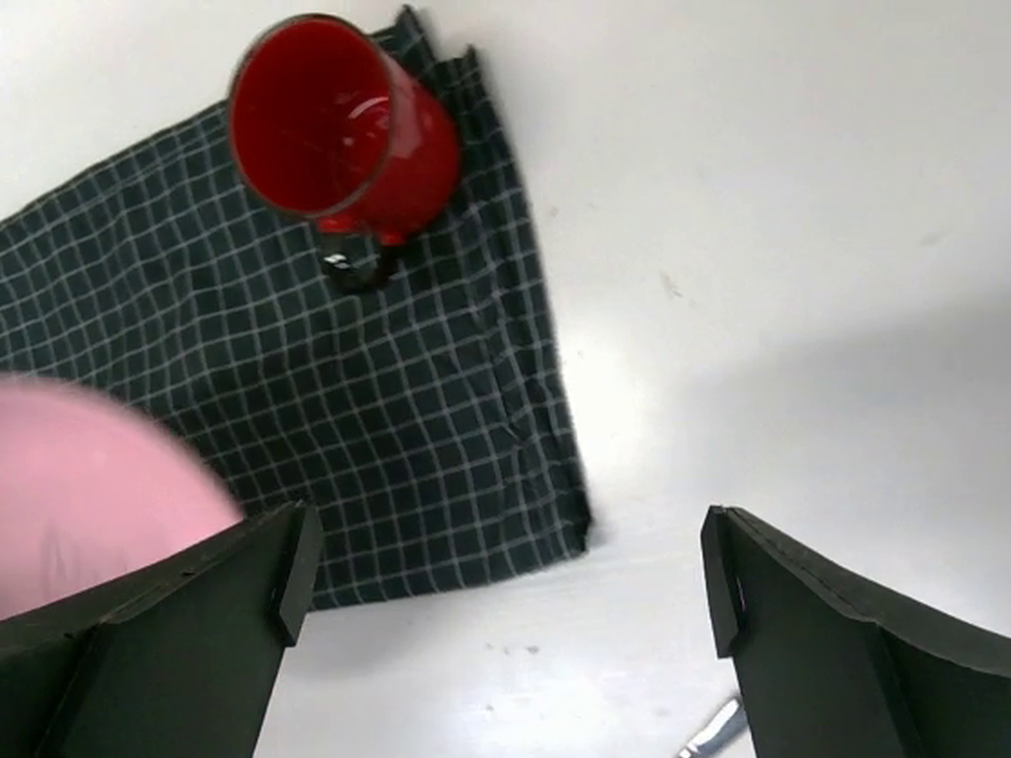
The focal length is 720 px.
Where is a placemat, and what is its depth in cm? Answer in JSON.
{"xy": [403, 408], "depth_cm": 39.9}
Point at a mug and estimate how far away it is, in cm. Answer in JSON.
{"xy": [340, 140], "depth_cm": 39.3}
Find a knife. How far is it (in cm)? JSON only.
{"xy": [726, 726], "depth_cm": 37.4}
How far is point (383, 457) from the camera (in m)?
0.409
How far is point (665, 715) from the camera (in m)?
0.385
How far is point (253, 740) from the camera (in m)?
0.125
